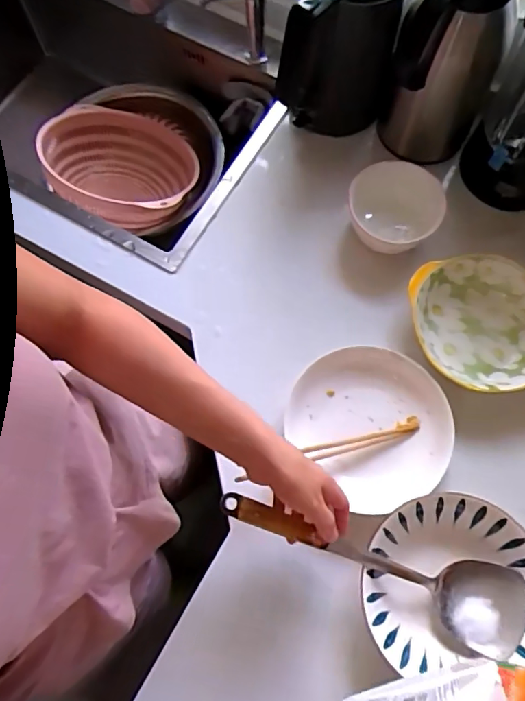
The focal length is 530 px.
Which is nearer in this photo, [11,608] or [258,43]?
[11,608]

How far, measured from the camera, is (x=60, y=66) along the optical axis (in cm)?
116.3

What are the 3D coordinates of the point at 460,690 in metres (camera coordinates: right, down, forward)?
(0.172, 0.296, 0.458)

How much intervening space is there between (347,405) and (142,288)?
329 millimetres

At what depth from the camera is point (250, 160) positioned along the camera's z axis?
809mm

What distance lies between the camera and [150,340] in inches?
18.85

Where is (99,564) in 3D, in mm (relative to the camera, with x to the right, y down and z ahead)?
(-130, 171, 420)

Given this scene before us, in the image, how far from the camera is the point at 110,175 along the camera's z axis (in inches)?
41.26

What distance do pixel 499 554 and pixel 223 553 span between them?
320mm

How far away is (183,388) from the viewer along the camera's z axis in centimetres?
47.6

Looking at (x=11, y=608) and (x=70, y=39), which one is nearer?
(x=11, y=608)

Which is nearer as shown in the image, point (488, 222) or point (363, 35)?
point (363, 35)

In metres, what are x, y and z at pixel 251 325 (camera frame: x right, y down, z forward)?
(-0.015, -0.035, 0.743)

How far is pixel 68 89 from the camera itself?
123.8 centimetres

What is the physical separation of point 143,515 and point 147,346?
0.169m

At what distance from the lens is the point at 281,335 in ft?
2.417

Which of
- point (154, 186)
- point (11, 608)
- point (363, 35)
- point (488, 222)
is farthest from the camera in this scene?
point (154, 186)

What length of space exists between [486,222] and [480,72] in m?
0.225

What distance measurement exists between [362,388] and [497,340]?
0.199 meters

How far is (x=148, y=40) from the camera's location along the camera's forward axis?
96.0 cm

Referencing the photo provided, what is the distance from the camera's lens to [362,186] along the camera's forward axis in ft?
2.466

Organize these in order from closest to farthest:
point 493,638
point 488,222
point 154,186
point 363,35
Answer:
point 493,638
point 363,35
point 488,222
point 154,186

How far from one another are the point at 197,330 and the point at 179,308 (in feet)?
0.135
